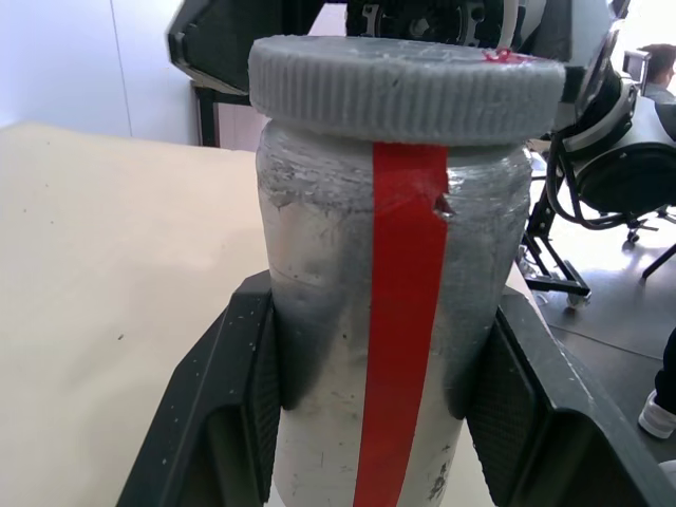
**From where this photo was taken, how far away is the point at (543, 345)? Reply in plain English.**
Approximately 6.4 cm.

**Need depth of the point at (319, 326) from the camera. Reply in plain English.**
About 6.7 cm.

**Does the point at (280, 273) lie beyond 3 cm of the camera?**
yes

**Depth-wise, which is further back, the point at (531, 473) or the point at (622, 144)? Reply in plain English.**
The point at (622, 144) lies farther out.

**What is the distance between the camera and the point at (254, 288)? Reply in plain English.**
Roughly 7.8 cm.

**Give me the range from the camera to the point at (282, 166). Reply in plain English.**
Close to 6.1 cm.

